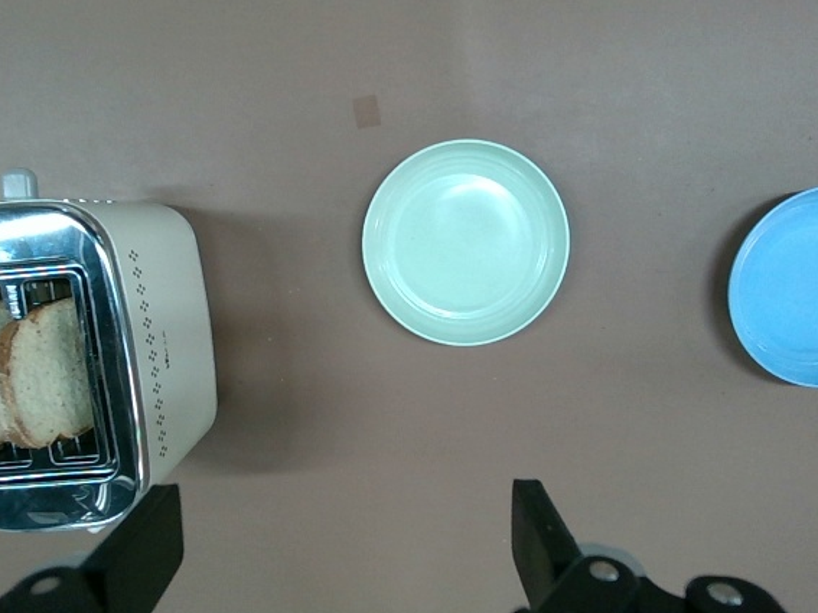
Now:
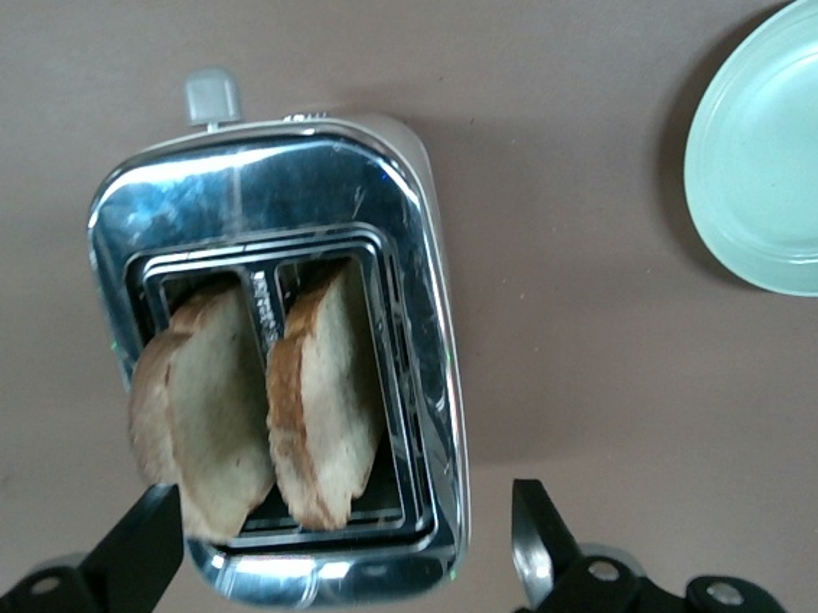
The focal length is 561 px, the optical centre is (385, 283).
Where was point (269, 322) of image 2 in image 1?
[16, 315]
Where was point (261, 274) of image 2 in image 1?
[13, 287]
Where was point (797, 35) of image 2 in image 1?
[431, 171]
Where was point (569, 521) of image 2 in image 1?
[316, 527]
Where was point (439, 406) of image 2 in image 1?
[118, 375]
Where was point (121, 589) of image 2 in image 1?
on the gripper
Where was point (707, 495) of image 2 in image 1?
[420, 508]
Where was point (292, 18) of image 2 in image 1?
[114, 139]
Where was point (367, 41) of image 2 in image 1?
[163, 157]
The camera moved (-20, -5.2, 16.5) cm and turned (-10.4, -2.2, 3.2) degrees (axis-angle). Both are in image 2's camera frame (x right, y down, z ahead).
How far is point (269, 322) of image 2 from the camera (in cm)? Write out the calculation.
Same point in image 1: (16, 315)
Lens distortion: small
Without the rotation = (16, 315) rotated by (10.4, 2.2, -3.2) degrees = (45, 233)
Shift in x = 45 - 269 = -224 px
Pixels from centre = 45 - 385 = -340 px
Depth = (focal length * move right - pixels from centre * move ahead) / shift = (561 * (-20) - (-340) * 16.5) / (-224) = (-11220 - (-5610)) / (-224) = -5610 / (-224) = 25.0 cm
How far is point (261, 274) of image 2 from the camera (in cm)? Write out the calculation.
Same point in image 1: (13, 287)
Lens distortion: small
Without the rotation = (13, 287) rotated by (10.4, 2.2, -3.2) degrees = (37, 205)
Shift in x = 37 - 261 = -224 px
Pixels from centre = 37 - 385 = -348 px
Depth = (focal length * move right - pixels from centre * move ahead) / shift = (561 * (-20) - (-348) * 16.5) / (-224) = (-11220 - (-5742)) / (-224) = -5478 / (-224) = 24.5 cm
